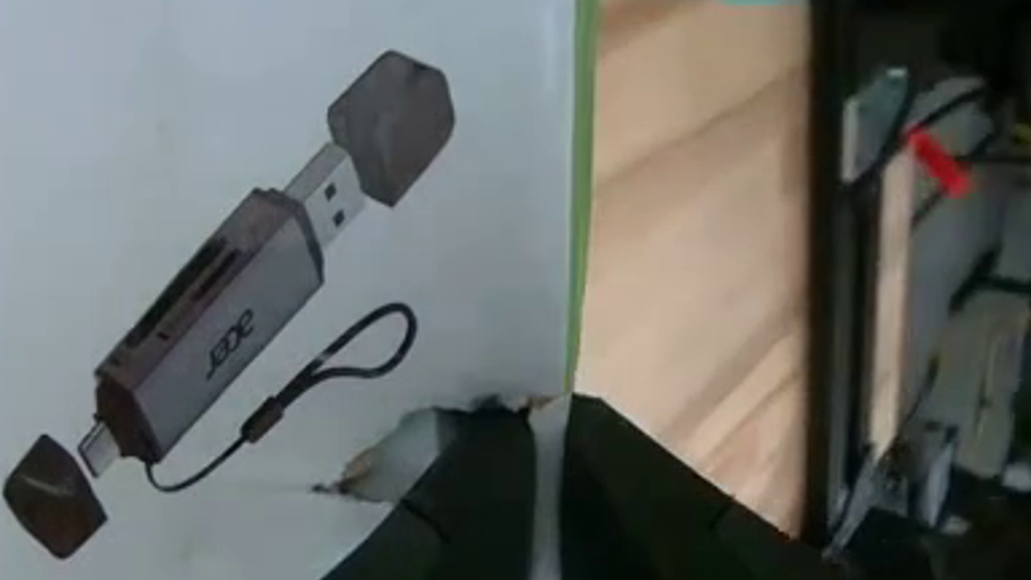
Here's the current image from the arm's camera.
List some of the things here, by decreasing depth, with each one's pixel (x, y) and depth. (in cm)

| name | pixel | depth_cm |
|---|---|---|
| black plastic object | [46, 490] | 11.0 |
| black plastic object | [393, 119] | 9.8 |

